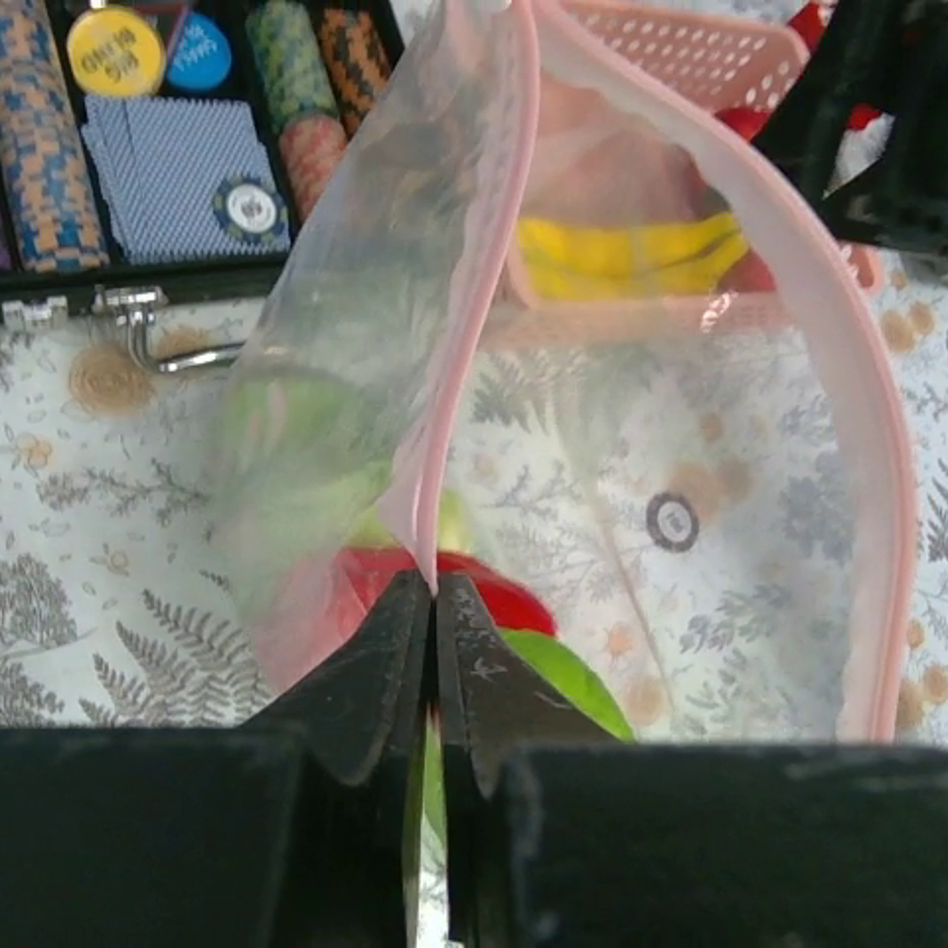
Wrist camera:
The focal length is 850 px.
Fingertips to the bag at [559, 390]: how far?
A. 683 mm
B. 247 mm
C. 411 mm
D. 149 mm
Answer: C
